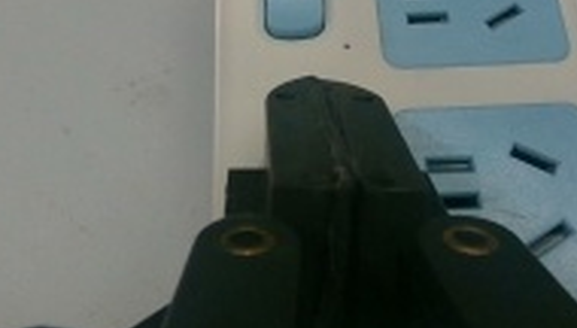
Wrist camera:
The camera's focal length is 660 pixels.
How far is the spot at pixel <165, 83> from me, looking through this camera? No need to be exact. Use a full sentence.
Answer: Seen from the camera, the spot at pixel <165, 83> lies at a depth of 6 in.
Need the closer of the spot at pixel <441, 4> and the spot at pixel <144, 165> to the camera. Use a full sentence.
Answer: In the comparison between the spot at pixel <441, 4> and the spot at pixel <144, 165>, the closer to the camera is the spot at pixel <441, 4>.
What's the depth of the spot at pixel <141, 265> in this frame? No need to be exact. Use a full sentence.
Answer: From the lens, the spot at pixel <141, 265> is about 5 in away.
